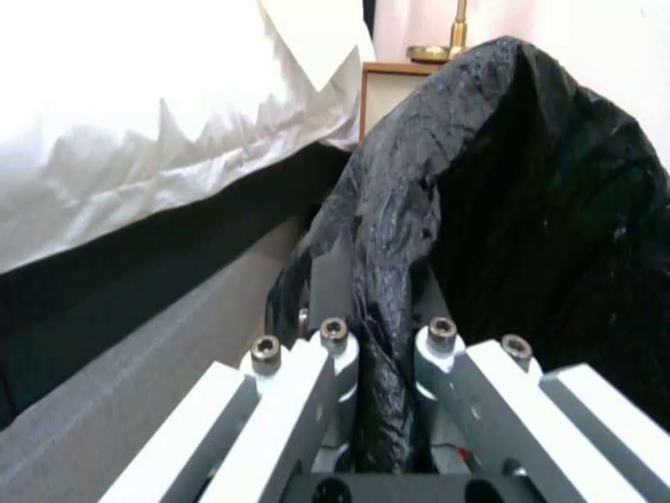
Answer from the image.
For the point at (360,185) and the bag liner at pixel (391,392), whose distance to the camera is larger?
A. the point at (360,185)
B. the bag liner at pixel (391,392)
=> A
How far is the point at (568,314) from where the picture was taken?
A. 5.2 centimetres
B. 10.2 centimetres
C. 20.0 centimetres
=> C
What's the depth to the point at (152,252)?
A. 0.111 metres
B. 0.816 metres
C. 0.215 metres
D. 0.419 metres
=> D
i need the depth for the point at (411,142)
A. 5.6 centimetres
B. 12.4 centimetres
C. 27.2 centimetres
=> B
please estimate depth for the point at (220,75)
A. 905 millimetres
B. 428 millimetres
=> B
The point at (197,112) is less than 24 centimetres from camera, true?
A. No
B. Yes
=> A
